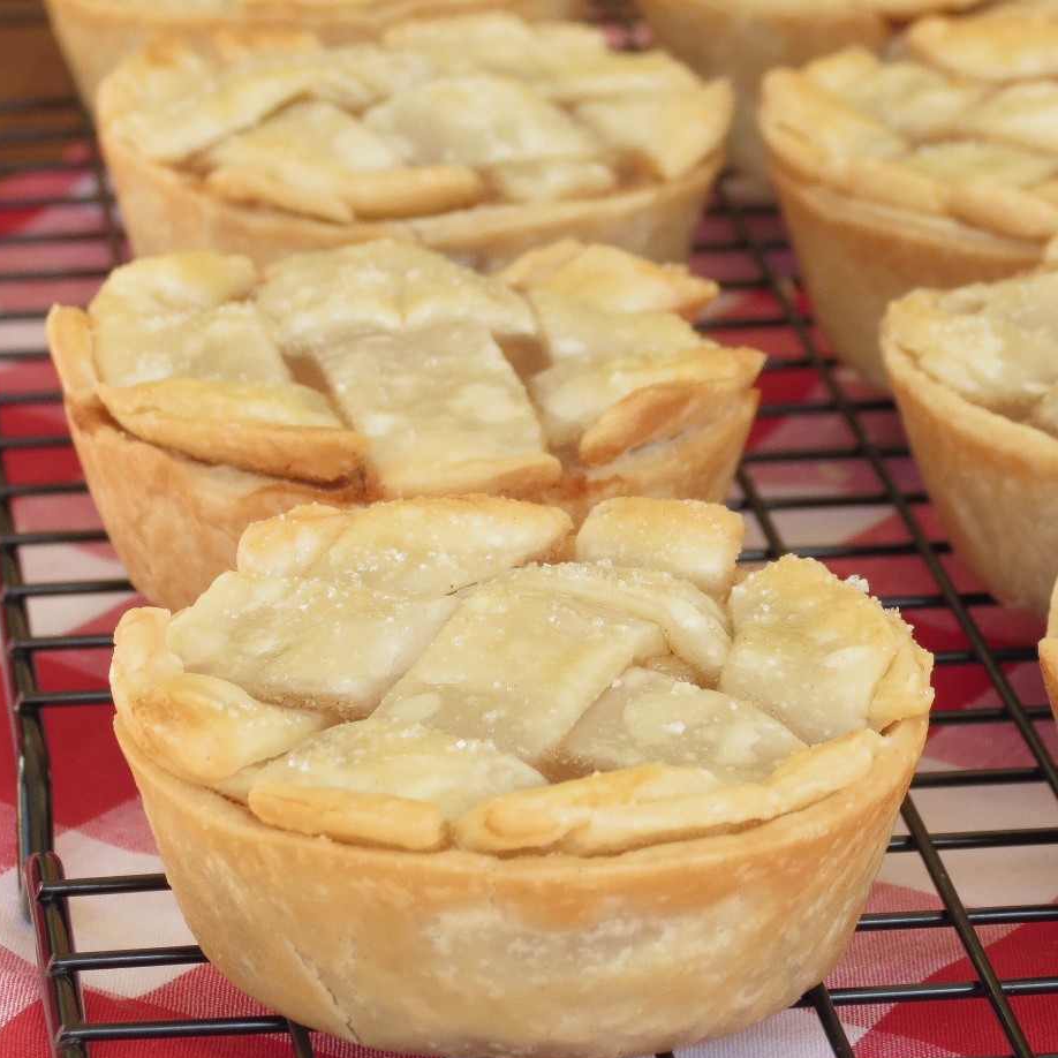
### How long is the mini apple pie seen at <519, 773> in actual size?
A. 2.9 in B. 0.3 in C. 0.6 in D. 1.4 in
A. 2.9 in

### The mini apple pie seen at <519, 773> to the baked pie shell seen at <529, 923>, how far?
A. 1.3 in B. 2.5 in C. 0.6 in
C. 0.6 in

